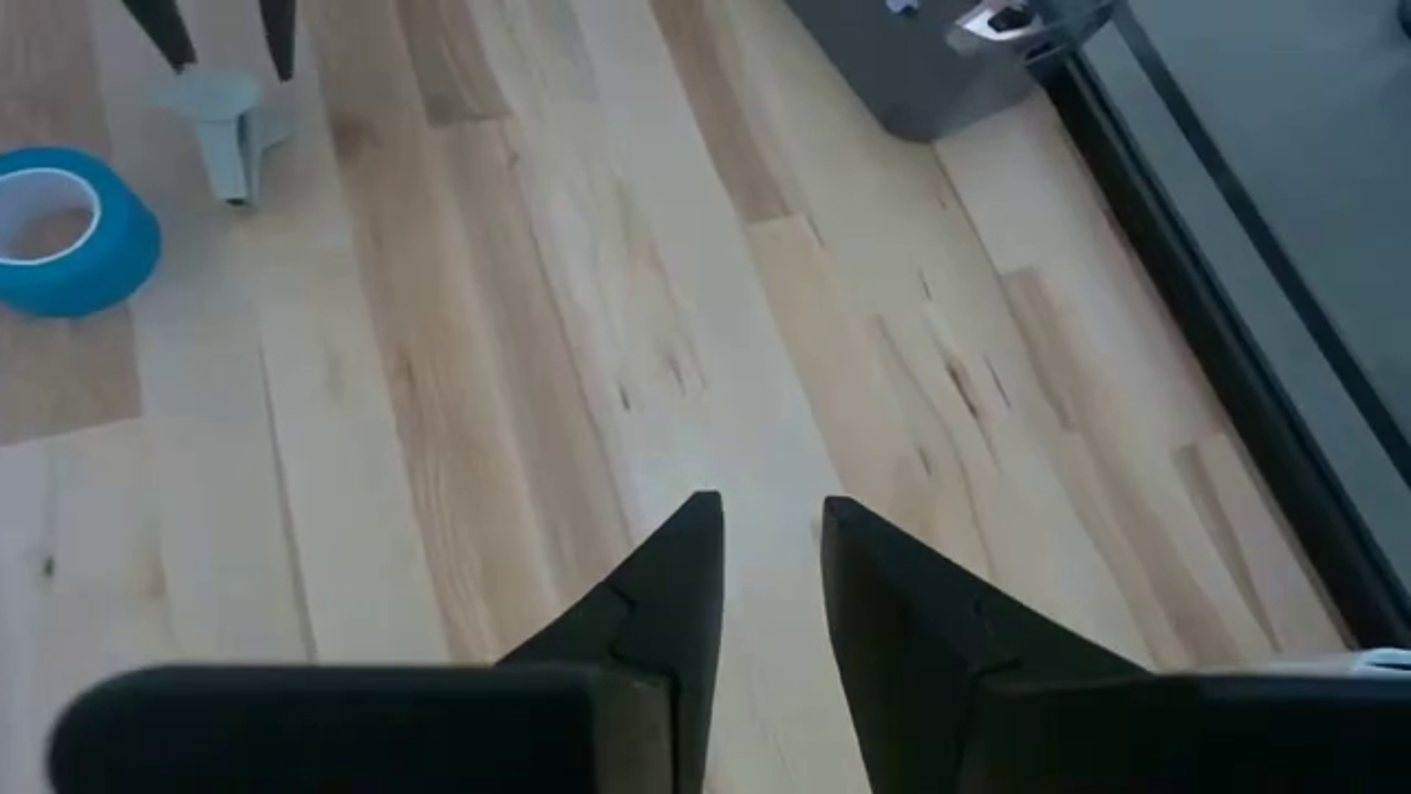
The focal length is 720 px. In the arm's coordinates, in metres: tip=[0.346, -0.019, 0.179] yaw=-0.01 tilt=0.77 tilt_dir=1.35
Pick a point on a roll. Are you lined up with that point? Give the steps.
Roll: at (71, 283)
Where the gripper would land, going straight down: (636, 625)
Error right in the image ≈ -0.220 m
Error up in the image ≈ 0.116 m
Image right, in the arm's axes = (cos(yaw), sin(yaw)) = (cos(-0.01), sin(-0.01)) = (1.000, -0.010)
Image up, in the arm's axes = (-sin(yaw), cos(yaw)) = (0.010, 1.000)
Move = error right × image right + error up × image up = -0.220 × (1.000, -0.010) + 0.116 × (0.010, 1.000) = (-0.219, 0.118) m
Goal = tip + move = (0.346, -0.019) + (-0.219, 0.118) = (0.127, 0.099) m
Distance to move = √((-0.219)² + 0.118²) = 0.249 m
Lined up (within 0.02 m)? 0.249 ≥ 0.02, so no
